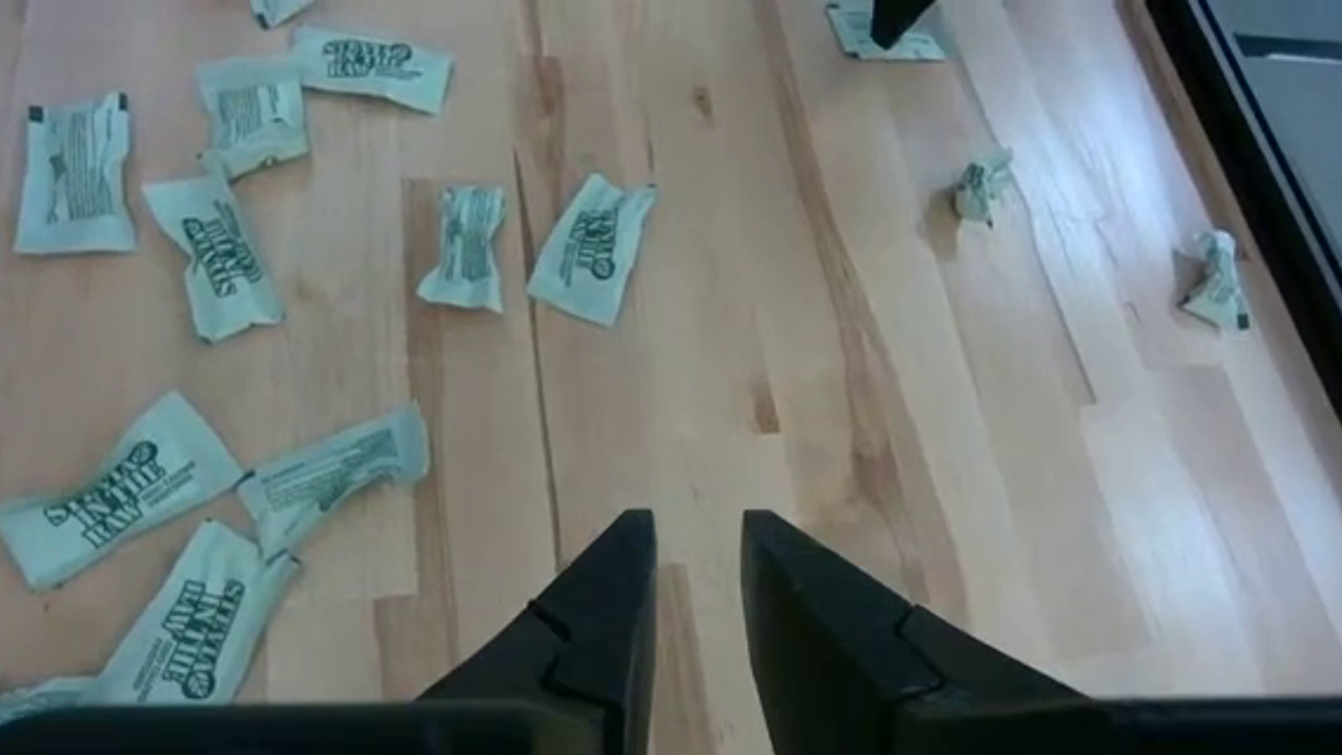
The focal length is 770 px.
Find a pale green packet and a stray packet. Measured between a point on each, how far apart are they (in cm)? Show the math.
Pale green packet: pixel (590, 248), depth ≈ 28.8 cm
Stray packet: pixel (170, 468), depth ≈ 23.4 cm
Difference across the image ≈ 14.8 cm
Depth difference = 28.8 - 23.4 = 5.4 cm
Total distance = sqrt(difference across the image^2 + depth difference^2) = sqrt(14.8^2 + 5.4^2) = 15.8 cm
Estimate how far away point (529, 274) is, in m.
0.285
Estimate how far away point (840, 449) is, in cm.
28.6
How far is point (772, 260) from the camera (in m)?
0.310
